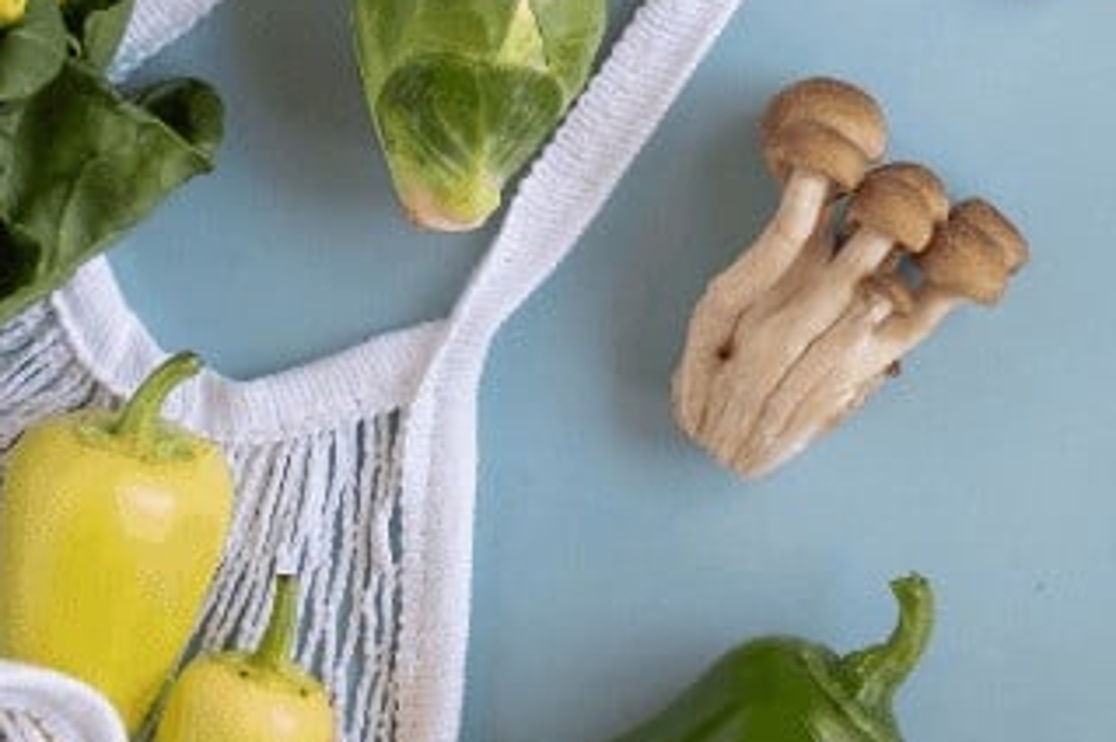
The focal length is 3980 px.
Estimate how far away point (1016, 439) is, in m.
0.69
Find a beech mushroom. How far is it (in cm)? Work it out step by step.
Position in the image: (830, 285)
Opposite edges: (715, 456), (907, 166)
Size in the image = √((907 - 715)² + (456 - 166)²) = 348 px
Actual size ≈ 5.9 cm
Distance from the camera = focal length · actual size / size in the image = 3980 · 5.9 / 348 = 67.5 cm
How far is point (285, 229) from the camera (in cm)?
69.7
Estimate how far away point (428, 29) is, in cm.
65.8
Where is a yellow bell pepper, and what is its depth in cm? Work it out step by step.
Position in the image: (110, 544)
Opposite edges: (82, 680), (166, 358)
Size in the image = √((166 - 82)² + (680 - 358)²) = 333 px
Actual size ≈ 5.5 cm
Distance from the camera = focal length · actual size / size in the image = 3980 · 5.5 / 333 = 65.7 cm
